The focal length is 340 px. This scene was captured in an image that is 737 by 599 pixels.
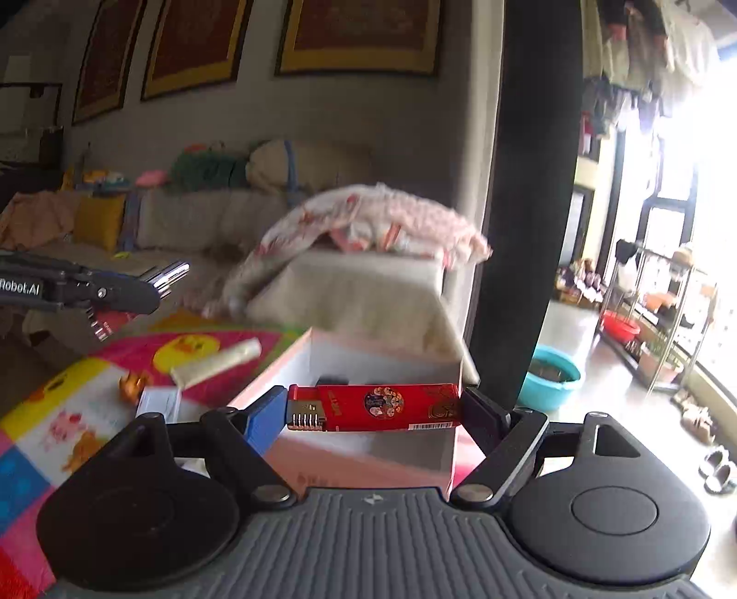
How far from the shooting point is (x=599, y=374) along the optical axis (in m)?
1.642

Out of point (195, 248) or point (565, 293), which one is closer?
point (195, 248)

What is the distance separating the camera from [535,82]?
0.780 metres

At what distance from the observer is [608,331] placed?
7.029ft

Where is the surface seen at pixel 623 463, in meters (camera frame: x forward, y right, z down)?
(0.055, 0.056, 0.034)

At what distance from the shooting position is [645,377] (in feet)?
5.039

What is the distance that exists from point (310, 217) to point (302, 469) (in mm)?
500

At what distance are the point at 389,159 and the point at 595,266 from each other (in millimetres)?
3010

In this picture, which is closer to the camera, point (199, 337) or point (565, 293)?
point (199, 337)

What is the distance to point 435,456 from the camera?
32.8 centimetres

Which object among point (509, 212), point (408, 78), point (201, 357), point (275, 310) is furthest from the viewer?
point (408, 78)

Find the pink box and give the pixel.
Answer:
(369, 454)

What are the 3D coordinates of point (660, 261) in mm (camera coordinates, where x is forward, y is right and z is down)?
(1761, 2016, -346)

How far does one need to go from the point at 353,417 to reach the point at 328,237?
0.511 meters

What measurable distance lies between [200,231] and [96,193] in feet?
2.766

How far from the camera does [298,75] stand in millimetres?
1183

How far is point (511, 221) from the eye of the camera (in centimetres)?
91.8

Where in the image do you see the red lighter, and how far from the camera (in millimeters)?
[376, 408], 123 millimeters

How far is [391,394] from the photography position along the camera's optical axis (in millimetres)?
127
